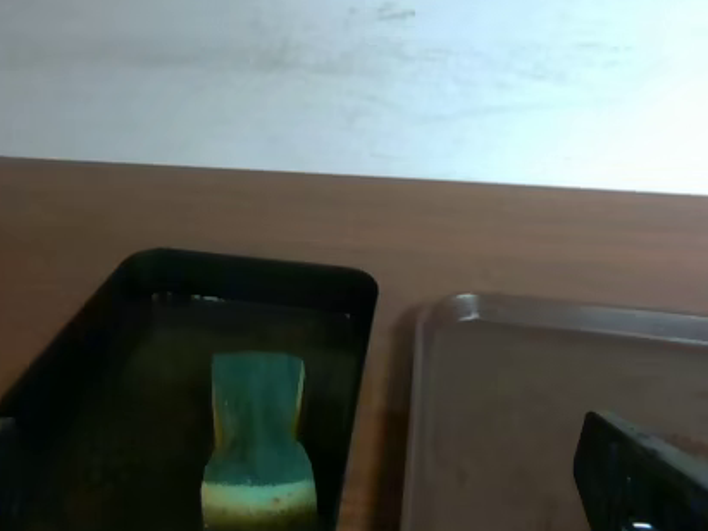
the green sponge seen at (257, 485) left/right of gripper:
Left.
gripper-frame offset to the narrow black tray seen at (73, 481):
Left: 12.5 centimetres, then down: 17.1 centimetres, then forward: 14.1 centimetres.
gripper advance needed to reach the green sponge seen at (257, 485):
11.5 centimetres.
